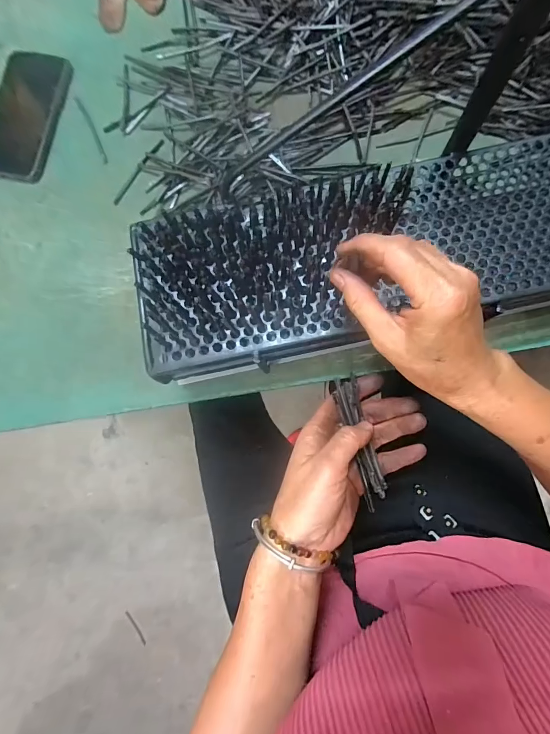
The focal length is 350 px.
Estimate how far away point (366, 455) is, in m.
0.28
